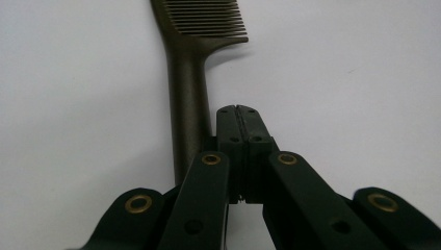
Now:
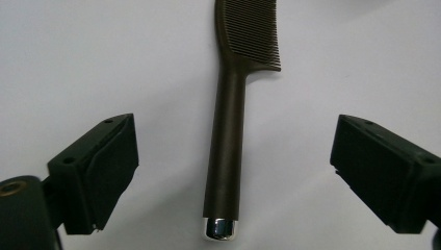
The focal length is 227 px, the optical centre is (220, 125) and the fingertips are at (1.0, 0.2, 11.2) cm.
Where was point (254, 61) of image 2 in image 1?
[210, 39]
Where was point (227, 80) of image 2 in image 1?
[178, 75]
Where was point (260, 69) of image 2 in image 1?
[220, 46]
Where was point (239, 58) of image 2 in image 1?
[190, 41]
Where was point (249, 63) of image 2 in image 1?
[204, 44]
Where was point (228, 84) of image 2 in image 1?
[180, 80]
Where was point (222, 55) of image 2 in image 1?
[167, 43]
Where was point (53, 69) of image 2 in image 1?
out of view
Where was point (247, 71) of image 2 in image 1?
[203, 56]
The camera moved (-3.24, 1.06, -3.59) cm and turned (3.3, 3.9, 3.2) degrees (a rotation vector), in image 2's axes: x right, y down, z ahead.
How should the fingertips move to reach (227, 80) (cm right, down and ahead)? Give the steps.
In image 1: (178, 75)
Lens distortion: small
Corrected for the turn = (178, 75) rotated by (-3.3, -3.9, -3.2) degrees = (160, 91)
Disparity in x = 160 - 227 = -67 px
Pixels from centre = 160 - 220 = -60 px
Depth = (focal length * move right - pixels from centre * move ahead) / disparity = (227 * (-3.24) - (-60) * (-3.59)) / (-67) = (-735.48 - 215.4) / (-67) = -950.88 / (-67) = 14.2 cm
Right of the camera = (x - centre x) * depth / focal length = (227 - 220) * 14.2 / 227 = 0.4 cm
Down from the camera = (y - centre y) * depth / focal length = (80 - 125) * 14.2 / 227 = -2.8 cm
Offset = (right, down, depth) - fingertips = (0.4, -2.8, 14.2) - (1.0, 0.2, 11.2) = (-0.6, -3.0, 3.0) cm
Between the fingers? no
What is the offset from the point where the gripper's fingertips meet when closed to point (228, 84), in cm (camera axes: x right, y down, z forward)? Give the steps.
In image 1: (180, 80)
Lens distortion: small
Corrected for the turn = (180, 80) rotated by (-3.3, -3.9, -3.2) degrees = (162, 96)
Disparity in x = 162 - 228 = -66 px
Pixels from centre = 162 - 220 = -58 px
Depth = (focal length * move right - pixels from centre * move ahead) / disparity = (227 * (-3.24) - (-58) * (-3.59)) / (-66) = (-735.48 - 208.22) / (-66) = -943.7 / (-66) = 14.3 cm
Right of the camera = (x - centre x) * depth / focal length = (228 - 220) * 14.3 / 227 = 0.5 cm
Down from the camera = (y - centre y) * depth / focal length = (84 - 125) * 14.3 / 227 = -2.6 cm
Offset = (right, down, depth) - fingertips = (0.5, -2.6, 14.3) - (1.0, 0.2, 11.2) = (-0.5, -2.8, 3.1) cm
Between the fingers? no
